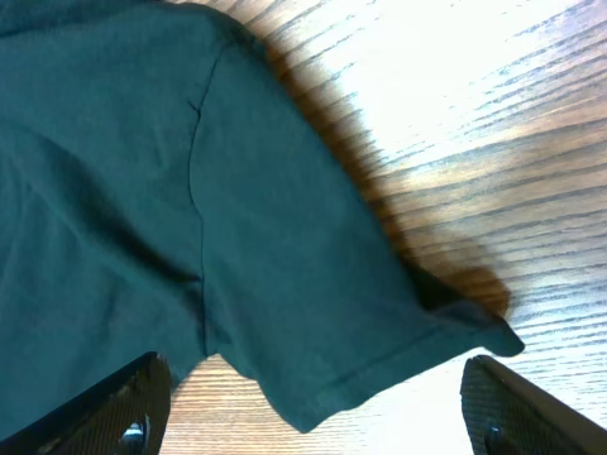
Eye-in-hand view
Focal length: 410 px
<question>Is pixel (219, 254) further back in the scene than pixel (434, 218)?</question>
<answer>Yes.</answer>
<question>Can you tell me whether pixel (244, 248) or pixel (101, 424) is closer to the camera?</question>
<answer>Pixel (101, 424).</answer>
<question>Of pixel (296, 243) and pixel (517, 435), which is a longer way from the camera?</question>
<answer>Pixel (296, 243).</answer>
<question>How long would a straight line from pixel (219, 254) to pixel (434, 218) be? Report lengths in m.</question>
<answer>0.109 meters.</answer>
<question>Give the depth of pixel (464, 181) relative to the camera. Report lengths in m.</question>
<answer>0.175 meters.</answer>
